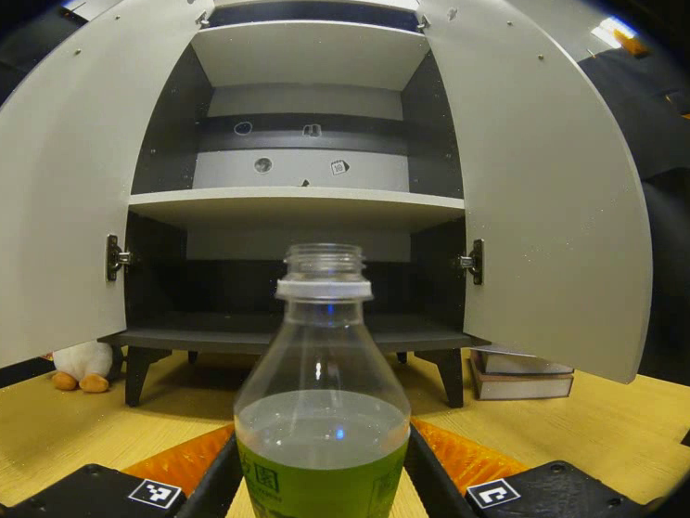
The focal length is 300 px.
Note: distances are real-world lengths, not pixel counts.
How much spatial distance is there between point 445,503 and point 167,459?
0.353ft

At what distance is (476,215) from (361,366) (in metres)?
0.315

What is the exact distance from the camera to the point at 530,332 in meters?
0.234

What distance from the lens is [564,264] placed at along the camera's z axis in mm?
202

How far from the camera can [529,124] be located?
9.07 inches

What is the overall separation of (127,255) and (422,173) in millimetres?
511

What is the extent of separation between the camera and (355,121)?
2.023 ft

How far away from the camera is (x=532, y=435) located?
25.2cm

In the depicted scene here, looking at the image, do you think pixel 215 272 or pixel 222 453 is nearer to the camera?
pixel 222 453

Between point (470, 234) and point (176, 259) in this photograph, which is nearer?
point (470, 234)

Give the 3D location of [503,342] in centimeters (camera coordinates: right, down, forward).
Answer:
(16.9, 9.3, 26.9)

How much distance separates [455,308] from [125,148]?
491 millimetres

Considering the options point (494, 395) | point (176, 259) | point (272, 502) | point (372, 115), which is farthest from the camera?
point (372, 115)

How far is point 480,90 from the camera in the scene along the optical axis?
30.4 cm

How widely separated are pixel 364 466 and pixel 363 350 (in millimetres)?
46

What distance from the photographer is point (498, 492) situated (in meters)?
0.055

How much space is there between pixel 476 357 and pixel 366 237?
32.6 centimetres

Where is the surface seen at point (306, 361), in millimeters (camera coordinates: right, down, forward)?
(-12, 38, 91)

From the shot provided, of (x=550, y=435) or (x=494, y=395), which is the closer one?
(x=550, y=435)

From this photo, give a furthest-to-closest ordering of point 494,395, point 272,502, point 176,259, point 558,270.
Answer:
1. point 176,259
2. point 494,395
3. point 558,270
4. point 272,502

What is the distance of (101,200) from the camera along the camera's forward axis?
233mm

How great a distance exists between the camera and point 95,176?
215 mm

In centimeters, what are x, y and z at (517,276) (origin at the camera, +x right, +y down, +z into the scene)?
(17.5, 1.4, 26.3)
